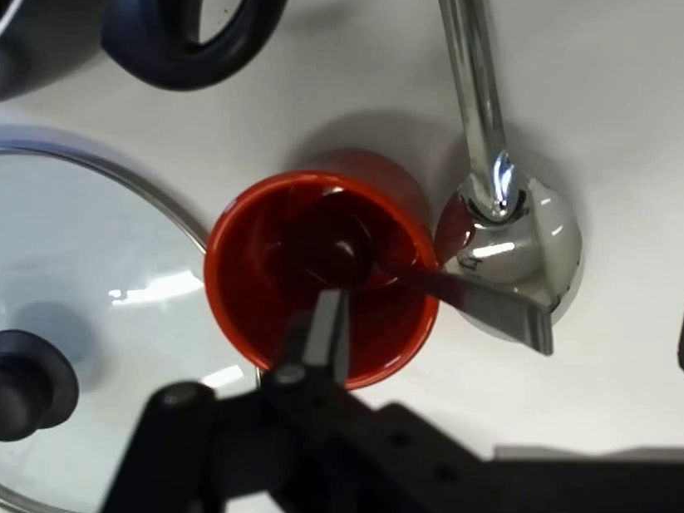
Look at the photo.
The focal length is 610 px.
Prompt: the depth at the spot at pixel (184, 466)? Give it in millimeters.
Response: About 93 mm.

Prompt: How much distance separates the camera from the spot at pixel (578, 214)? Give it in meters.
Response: About 0.291 m.

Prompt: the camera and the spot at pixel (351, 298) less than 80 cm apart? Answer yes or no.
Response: Yes.

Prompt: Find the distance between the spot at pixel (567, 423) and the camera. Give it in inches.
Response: About 13.2 in.

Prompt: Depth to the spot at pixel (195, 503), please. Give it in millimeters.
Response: About 87 mm.

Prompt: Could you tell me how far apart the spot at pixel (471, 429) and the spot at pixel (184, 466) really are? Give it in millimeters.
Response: About 280 mm.

